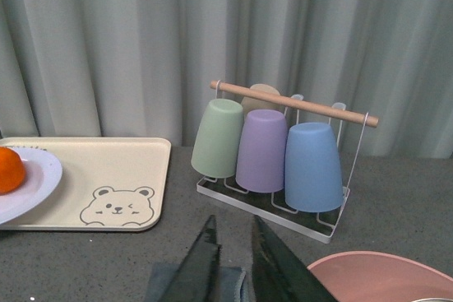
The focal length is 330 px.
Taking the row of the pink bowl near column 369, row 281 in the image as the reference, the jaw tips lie above it.
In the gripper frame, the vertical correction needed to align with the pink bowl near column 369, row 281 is 216mm down.
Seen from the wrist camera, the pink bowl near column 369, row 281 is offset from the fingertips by 167mm right.
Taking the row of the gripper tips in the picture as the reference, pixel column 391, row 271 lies below it.
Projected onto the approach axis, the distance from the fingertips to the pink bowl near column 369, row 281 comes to 147mm.
